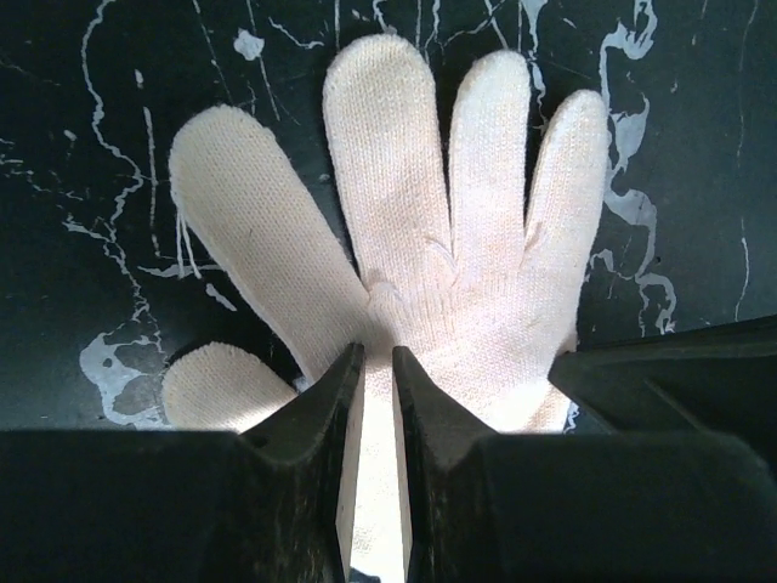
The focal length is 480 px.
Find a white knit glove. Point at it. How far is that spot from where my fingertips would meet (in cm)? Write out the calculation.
Where the fingertips would meet: at (376, 355), depth ~ 14.9 cm
White knit glove: at (474, 286), depth ~ 15.0 cm
Forward = object depth - fingertip depth = 15.0 - 14.9 = 0.1 cm
Right of the fingertips ~ 3.1 cm
Down from the fingertips ~ -2.2 cm
Total distance = sqrt(forward**2 + right**2 + down**2) = sqrt(0.1**2 + 3.1**2 + (-2.2)**2) = 3.8 cm
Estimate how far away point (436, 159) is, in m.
0.132
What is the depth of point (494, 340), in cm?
16.1
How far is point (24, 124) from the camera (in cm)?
10.4
